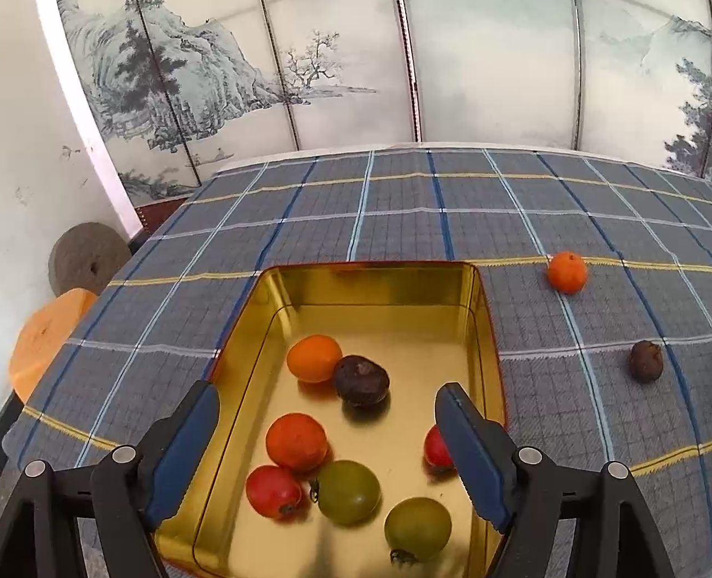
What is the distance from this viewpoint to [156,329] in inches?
12.15

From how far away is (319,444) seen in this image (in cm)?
18.3

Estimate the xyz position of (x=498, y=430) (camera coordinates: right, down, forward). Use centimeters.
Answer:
(4.1, 3.9, 8.3)

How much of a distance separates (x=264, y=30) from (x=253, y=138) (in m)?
0.432

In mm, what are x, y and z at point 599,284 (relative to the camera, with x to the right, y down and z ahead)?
(247, -6, 279)

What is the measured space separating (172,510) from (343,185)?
478 millimetres

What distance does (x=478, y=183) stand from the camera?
0.450 metres

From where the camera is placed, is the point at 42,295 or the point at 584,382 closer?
the point at 584,382

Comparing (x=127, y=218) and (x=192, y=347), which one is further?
(x=127, y=218)

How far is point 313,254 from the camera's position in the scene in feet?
1.208

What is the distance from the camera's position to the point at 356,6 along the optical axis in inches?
27.58

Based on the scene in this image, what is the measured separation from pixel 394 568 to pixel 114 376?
0.299 m

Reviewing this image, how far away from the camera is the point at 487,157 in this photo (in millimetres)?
526

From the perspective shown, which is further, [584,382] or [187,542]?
[584,382]

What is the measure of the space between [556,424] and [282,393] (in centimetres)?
20.1

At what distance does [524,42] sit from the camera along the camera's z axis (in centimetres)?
63.9

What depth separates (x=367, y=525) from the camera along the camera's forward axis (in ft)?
0.536
